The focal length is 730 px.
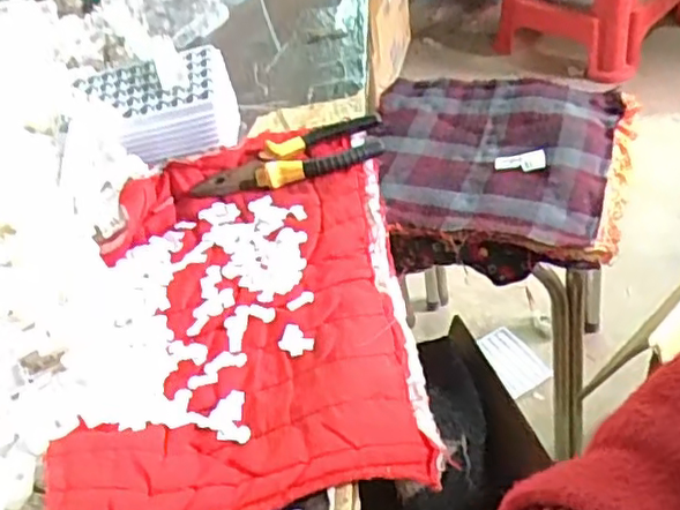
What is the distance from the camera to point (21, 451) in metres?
0.385

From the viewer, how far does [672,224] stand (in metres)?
1.409

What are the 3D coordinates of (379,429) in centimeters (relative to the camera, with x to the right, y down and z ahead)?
(2.1, 9.4, 39.2)

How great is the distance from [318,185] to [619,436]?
13.25 inches

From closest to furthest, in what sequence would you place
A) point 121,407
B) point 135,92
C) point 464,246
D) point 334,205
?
point 121,407
point 334,205
point 135,92
point 464,246

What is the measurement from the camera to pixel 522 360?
4.136 ft

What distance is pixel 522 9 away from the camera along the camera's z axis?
1949mm

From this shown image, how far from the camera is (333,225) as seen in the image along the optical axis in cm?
50.0

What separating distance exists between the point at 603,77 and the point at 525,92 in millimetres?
1037

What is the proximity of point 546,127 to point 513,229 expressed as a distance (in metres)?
0.177

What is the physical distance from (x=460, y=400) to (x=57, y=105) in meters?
0.562

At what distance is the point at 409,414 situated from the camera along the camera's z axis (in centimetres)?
40.7

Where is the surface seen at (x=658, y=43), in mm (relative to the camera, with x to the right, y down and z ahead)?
(795, -528, 1814)

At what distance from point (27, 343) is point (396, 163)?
55.8 cm

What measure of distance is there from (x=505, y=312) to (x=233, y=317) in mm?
983

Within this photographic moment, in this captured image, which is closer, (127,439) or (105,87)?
(127,439)

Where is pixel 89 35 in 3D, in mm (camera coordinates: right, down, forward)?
(-236, -207, 685)

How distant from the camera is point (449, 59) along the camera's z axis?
2.114 m

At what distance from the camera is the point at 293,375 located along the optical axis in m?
0.418

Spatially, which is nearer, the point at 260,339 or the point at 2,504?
the point at 2,504

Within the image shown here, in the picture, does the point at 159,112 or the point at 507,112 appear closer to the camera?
the point at 159,112

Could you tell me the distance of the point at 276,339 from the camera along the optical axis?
1.427 feet

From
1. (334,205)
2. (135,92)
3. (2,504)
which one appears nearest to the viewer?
(2,504)
